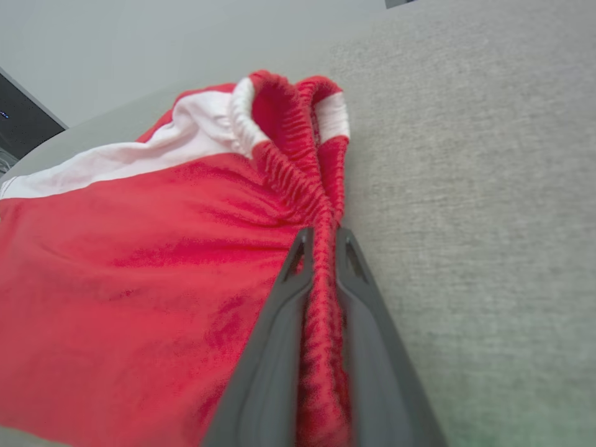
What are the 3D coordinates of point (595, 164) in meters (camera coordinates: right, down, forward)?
(0.095, -0.019, 0.086)

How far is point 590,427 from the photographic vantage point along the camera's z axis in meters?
0.06

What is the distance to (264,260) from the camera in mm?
120

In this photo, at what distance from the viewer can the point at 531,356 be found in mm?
68

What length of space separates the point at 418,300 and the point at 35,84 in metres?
1.11

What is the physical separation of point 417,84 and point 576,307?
123mm

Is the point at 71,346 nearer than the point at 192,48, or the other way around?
the point at 71,346

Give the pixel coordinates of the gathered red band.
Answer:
[320, 248]

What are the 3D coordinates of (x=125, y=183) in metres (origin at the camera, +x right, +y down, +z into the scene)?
(-0.102, -0.024, 0.190)

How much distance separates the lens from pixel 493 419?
0.07m

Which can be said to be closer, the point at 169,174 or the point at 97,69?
the point at 169,174

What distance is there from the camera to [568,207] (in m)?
0.08

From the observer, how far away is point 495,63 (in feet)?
0.44

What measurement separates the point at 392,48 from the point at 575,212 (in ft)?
0.50

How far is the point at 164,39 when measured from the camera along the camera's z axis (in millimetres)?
639

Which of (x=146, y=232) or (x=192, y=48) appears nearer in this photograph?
(x=146, y=232)

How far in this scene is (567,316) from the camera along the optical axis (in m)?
0.07

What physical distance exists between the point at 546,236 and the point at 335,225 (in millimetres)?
63
